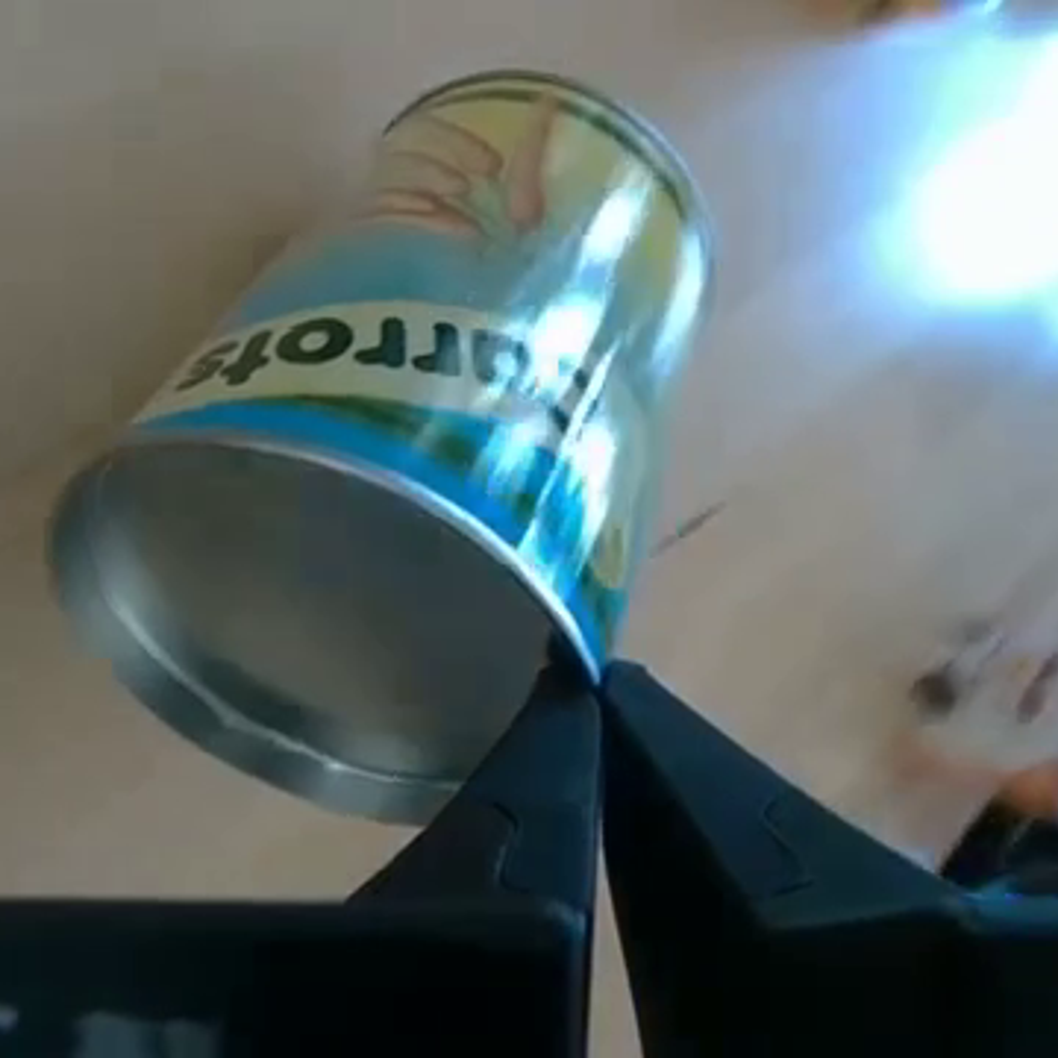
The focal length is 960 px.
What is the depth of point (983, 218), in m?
0.34
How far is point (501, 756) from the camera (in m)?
0.08
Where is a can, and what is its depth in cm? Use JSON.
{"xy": [289, 598], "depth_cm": 13.4}
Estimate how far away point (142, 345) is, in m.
0.17
